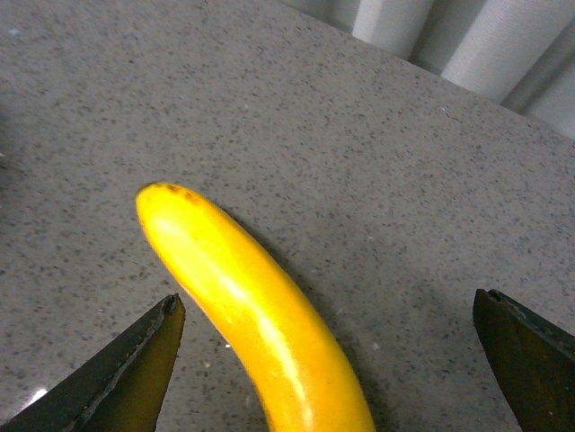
in-plane offset from the tool axis to the yellow banana at [300, 371]: left 3 mm and down 41 mm
